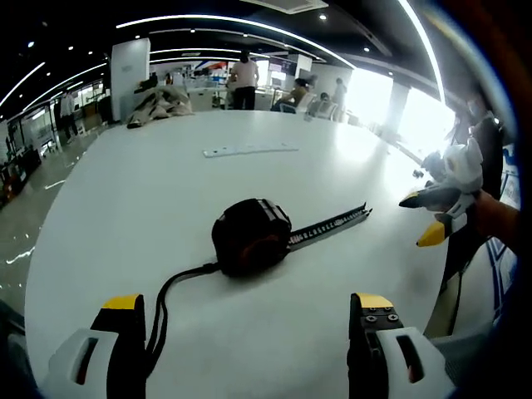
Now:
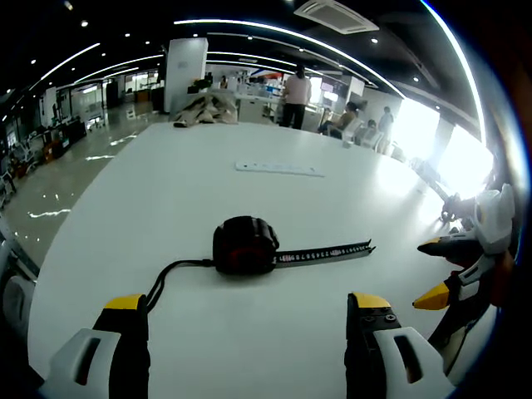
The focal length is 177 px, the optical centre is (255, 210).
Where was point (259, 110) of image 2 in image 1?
[209, 100]
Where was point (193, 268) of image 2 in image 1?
[195, 279]
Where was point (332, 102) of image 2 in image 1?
[281, 81]
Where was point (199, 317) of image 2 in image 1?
[225, 336]
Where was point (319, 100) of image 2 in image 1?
[267, 82]
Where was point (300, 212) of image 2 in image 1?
[288, 188]
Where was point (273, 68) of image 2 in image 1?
[216, 58]
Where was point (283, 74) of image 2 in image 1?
[227, 62]
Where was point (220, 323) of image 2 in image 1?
[252, 335]
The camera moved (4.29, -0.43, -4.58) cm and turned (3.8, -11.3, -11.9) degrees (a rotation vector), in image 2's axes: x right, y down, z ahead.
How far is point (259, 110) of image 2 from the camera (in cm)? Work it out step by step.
Same point in image 1: (209, 100)
Lens distortion: too large to triangulate
Estimated depth ≈ 285.1 cm
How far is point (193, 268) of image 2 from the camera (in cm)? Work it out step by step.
Same point in image 1: (195, 279)
Lens distortion: too large to triangulate
Estimated depth ≈ 24.4 cm
